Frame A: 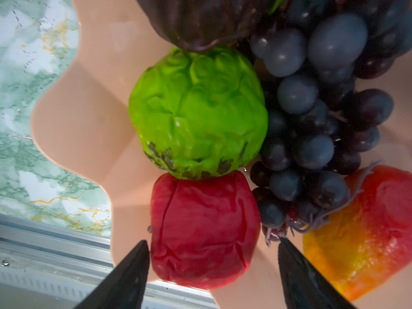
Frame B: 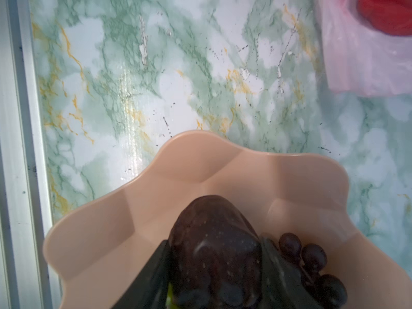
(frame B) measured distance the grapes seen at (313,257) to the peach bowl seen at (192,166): 11.8 cm
